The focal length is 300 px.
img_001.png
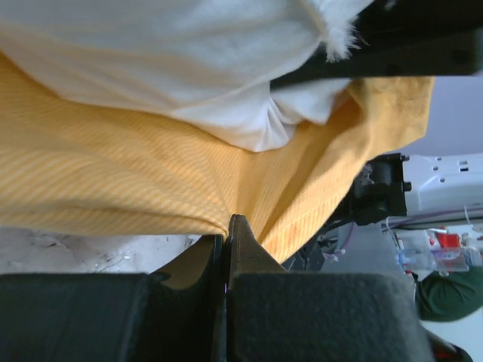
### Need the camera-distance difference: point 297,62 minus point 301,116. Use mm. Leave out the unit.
-43

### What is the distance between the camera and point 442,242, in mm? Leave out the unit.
765

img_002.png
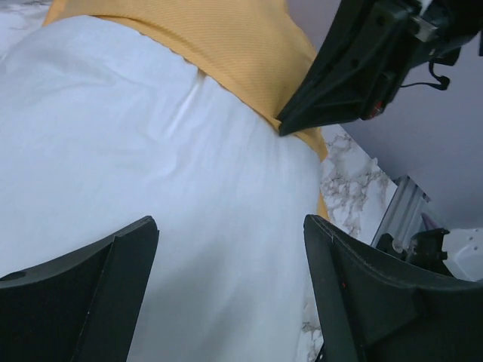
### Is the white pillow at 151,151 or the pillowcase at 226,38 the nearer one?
white pillow

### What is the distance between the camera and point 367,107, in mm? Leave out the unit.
269

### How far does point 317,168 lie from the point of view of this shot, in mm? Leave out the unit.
307

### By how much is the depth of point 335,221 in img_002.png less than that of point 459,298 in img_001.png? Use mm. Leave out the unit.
875

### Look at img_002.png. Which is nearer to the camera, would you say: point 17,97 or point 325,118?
point 17,97

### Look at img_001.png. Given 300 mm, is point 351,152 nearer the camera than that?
yep

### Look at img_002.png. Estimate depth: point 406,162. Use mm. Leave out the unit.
718

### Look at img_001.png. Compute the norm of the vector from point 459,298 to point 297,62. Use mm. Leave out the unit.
1759

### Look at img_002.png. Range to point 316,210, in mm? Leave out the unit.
291

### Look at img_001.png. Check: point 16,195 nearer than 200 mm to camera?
yep

